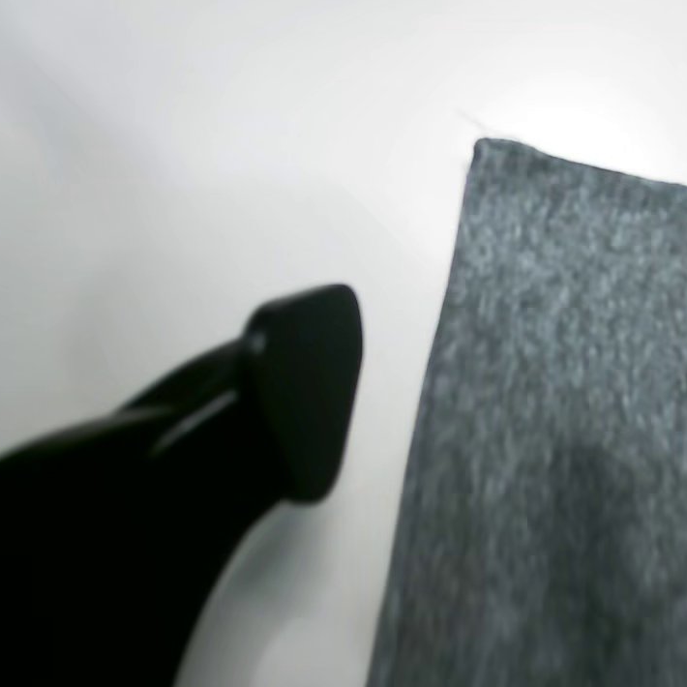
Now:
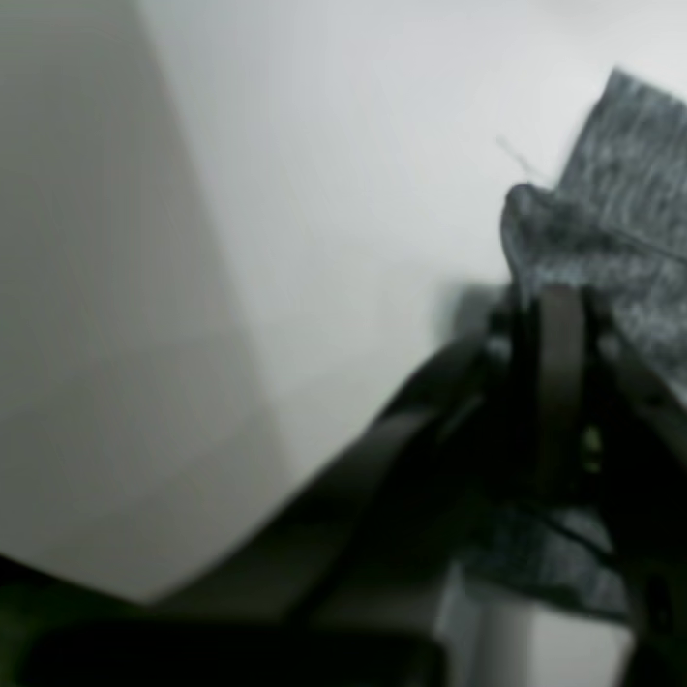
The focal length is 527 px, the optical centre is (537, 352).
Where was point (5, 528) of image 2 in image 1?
out of view
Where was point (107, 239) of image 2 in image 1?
out of view
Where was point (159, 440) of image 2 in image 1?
out of view
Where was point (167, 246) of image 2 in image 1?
out of view
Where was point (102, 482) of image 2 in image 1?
out of view
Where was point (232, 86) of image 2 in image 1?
out of view
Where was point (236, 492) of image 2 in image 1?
out of view
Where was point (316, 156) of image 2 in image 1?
out of view
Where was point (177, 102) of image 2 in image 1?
out of view
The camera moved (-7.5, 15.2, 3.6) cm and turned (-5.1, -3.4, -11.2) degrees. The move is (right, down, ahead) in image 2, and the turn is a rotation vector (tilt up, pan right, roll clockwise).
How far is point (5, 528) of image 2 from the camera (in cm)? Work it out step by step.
Match in image 1: out of view, so can't triangulate
Estimated depth ≈ 12.9 cm
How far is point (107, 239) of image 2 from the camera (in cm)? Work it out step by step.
Match in image 1: out of view, so can't triangulate
Estimated depth ≈ 13.3 cm
